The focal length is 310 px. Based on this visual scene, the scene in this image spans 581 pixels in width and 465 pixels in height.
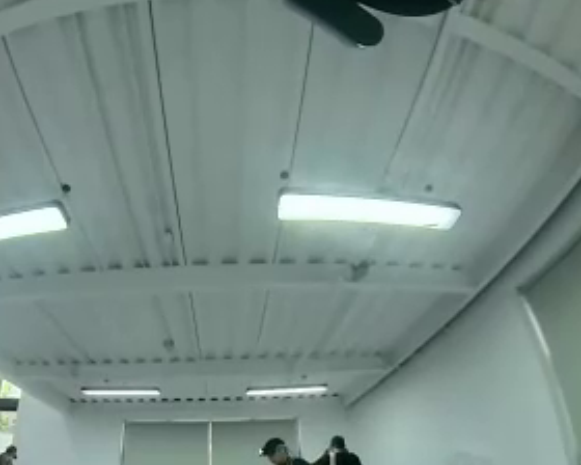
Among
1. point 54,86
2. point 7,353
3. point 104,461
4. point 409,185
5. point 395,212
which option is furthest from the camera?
point 104,461

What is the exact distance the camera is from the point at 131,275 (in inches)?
88.53

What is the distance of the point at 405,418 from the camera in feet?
11.466

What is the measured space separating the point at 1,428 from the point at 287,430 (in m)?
5.699

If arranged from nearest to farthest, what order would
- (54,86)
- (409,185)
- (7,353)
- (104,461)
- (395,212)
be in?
(54,86), (395,212), (409,185), (7,353), (104,461)

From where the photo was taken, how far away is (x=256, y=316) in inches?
118.14

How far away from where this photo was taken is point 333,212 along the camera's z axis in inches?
72.25

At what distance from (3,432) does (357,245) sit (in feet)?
22.325

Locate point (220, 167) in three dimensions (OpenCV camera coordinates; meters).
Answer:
(-0.391, -0.393, 1.887)

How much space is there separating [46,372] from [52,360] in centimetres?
23.4

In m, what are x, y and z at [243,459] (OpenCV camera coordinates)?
(-0.664, 3.814, 4.319)

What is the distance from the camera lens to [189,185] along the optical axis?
76.03 inches

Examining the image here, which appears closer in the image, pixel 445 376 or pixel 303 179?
pixel 303 179

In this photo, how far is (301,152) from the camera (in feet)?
6.280

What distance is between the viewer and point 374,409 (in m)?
4.203

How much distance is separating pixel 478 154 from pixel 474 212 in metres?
0.526

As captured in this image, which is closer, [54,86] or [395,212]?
[54,86]

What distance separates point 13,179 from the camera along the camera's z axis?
5.108ft

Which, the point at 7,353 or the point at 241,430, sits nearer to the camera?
the point at 7,353

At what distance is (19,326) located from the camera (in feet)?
8.183

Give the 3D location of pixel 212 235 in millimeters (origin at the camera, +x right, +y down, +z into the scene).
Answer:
(-544, 7, 2238)

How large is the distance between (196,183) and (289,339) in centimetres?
218.4

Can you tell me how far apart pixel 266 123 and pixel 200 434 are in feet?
16.543
